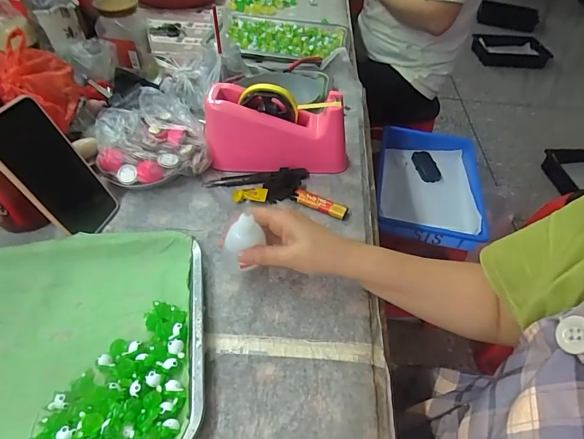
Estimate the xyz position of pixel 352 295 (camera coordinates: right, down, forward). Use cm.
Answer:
(6.9, 8.6, 42.0)

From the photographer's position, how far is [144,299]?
41.0cm

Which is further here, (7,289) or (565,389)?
(7,289)

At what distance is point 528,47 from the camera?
7.305ft

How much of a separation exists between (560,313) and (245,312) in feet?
0.919

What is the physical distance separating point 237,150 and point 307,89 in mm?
222

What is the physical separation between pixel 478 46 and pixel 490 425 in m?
2.387

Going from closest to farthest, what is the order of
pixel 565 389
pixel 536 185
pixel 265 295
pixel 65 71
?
pixel 565 389, pixel 265 295, pixel 65 71, pixel 536 185

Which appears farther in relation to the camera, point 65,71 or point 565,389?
point 65,71

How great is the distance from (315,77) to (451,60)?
533 mm

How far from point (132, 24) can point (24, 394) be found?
56.5 cm

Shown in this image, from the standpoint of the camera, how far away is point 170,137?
1.700 ft

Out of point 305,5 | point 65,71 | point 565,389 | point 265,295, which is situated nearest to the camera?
point 565,389

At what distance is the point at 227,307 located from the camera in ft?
1.334

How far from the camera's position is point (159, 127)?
516mm

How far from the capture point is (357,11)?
1096mm

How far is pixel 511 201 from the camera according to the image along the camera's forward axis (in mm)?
1028

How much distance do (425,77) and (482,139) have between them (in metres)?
0.869

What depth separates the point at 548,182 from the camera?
158.3 cm

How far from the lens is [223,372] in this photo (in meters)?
0.360

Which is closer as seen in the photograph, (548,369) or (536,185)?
(548,369)

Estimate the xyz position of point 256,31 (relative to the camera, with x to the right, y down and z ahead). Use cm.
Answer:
(-7.8, -40.8, 81.3)

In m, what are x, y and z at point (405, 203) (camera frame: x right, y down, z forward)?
(0.267, -0.037, 0.878)
